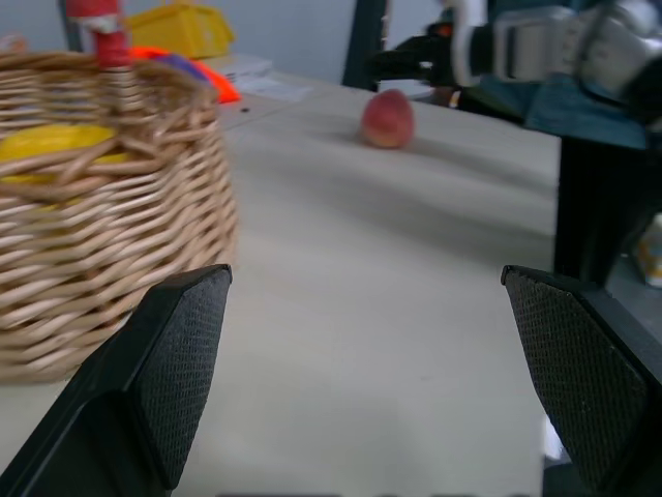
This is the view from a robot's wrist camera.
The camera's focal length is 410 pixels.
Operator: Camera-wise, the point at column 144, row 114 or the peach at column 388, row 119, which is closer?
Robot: The point at column 144, row 114.
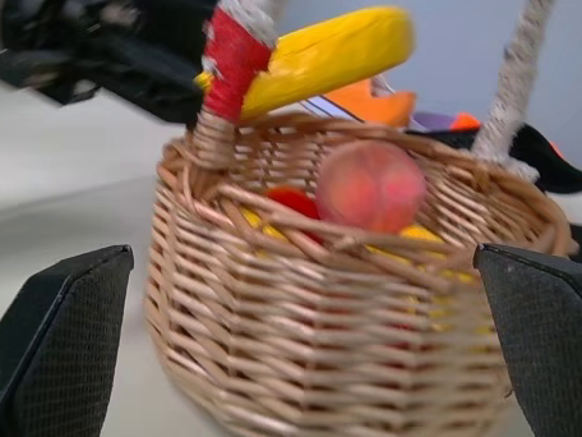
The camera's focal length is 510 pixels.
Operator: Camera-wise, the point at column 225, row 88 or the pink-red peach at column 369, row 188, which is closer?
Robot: The point at column 225, row 88.
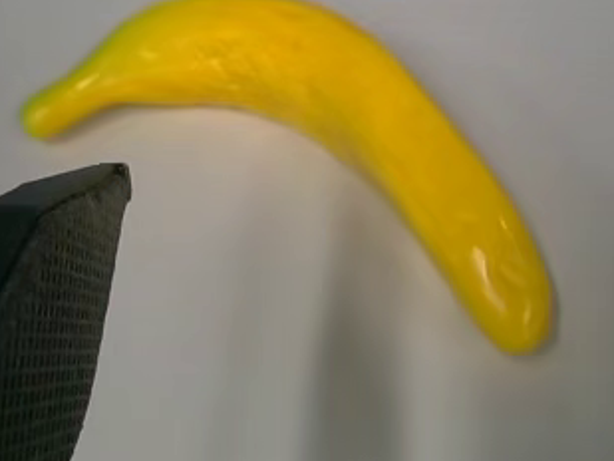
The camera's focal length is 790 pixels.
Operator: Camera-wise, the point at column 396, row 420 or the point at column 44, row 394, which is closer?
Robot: The point at column 44, row 394.
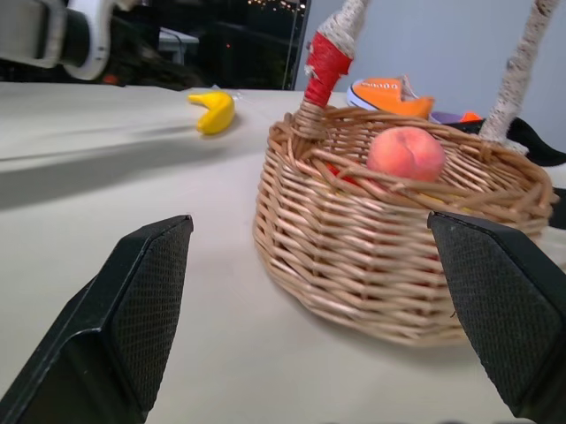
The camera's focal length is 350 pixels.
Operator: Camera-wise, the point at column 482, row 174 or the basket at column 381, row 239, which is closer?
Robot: The basket at column 381, row 239.
